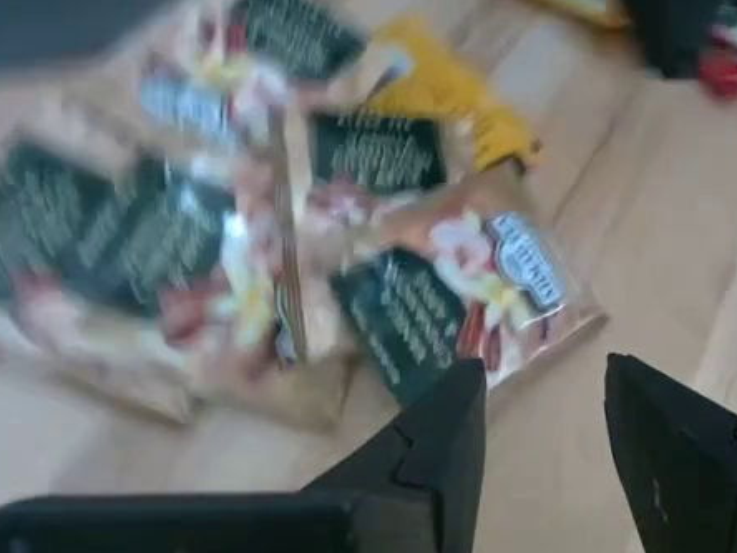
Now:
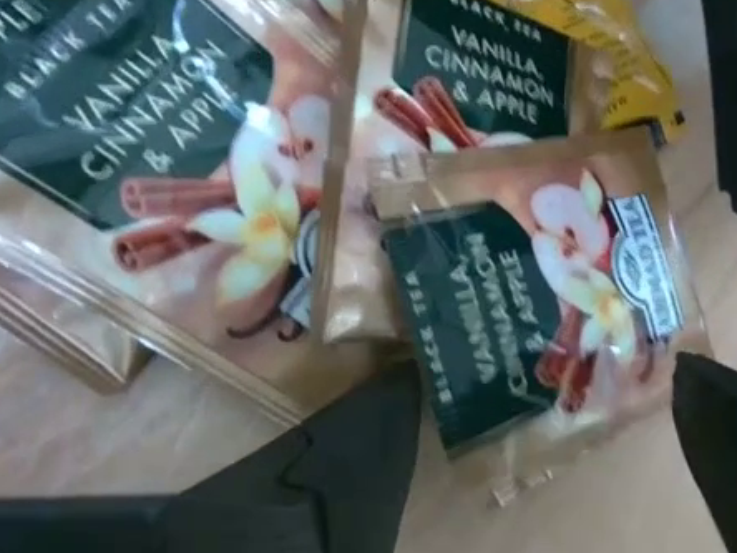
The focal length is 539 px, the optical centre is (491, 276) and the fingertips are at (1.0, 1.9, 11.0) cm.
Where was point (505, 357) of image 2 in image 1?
[432, 344]
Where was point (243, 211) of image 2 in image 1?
[236, 295]
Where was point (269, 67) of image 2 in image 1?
[232, 199]
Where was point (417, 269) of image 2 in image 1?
[355, 303]
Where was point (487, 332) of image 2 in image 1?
[414, 332]
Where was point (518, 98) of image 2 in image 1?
[404, 171]
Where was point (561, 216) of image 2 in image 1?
[452, 241]
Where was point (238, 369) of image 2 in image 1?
[260, 397]
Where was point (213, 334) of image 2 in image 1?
[236, 378]
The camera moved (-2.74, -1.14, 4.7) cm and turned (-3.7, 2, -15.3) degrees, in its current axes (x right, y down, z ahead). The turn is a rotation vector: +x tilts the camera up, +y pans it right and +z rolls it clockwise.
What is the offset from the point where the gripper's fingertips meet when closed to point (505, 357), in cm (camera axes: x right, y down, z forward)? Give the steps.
In image 1: (432, 344)
Lens distortion: small
With the camera's turn undone = (432, 344) rotated by (3.7, -2, 15.3) degrees = (402, 289)
Shift in x = 402 - 505 = -103 px
Pixels from centre = 402 - 491 = -89 px
Depth = (focal length · move right - pixels from centre · move ahead) / shift = (539 · (-2.74) - (-89) · 4.7) / (-103) = (-1476.86 - (-418.3)) / (-103) = -1058.56 / (-103) = 10.3 cm
Right of the camera = (x - centre x) · depth / focal length = (505 - 491) · 10.3 / 539 = 0.3 cm
Down from the camera = (y - centre y) · depth / focal length = (357 - 276) · 10.3 / 539 = 1.5 cm
From the fingertips = (right, down, depth) - fingertips = (0.3, 1.5, 10.3) - (1.0, 1.9, 11.0) = (-0.7, -0.4, -0.7) cm
Would closing now pinch that exact spot? yes
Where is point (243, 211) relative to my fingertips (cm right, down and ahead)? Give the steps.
In image 1: (236, 295)
Lens distortion: small
With the camera's turn undone = (236, 295) rotated by (3.7, -2, 15.3) degrees = (221, 189)
Shift in x = 221 - 243 = -22 px
Pixels from centre = 221 - 491 = -270 px
Depth = (focal length · move right - pixels from centre · move ahead) / shift = (539 · (-2.74) - (-270) · 4.7) / (-22) = (-1476.86 - (-1269)) / (-22) = -207.86 / (-22) = 9.4 cm
Right of the camera = (x - centre x) · depth / focal length = (243 - 491) · 9.4 / 539 = -4.3 cm
Down from the camera = (y - centre y) · depth / focal length = (211 - 276) · 9.4 / 539 = -1.1 cm
From the fingertips = (right, down, depth) - fingertips = (-4.3, -1.1, 9.4) - (1.0, 1.9, 11.0) = (-5.3, -3.0, -1.6) cm
Would closing now pinch that exact spot? no
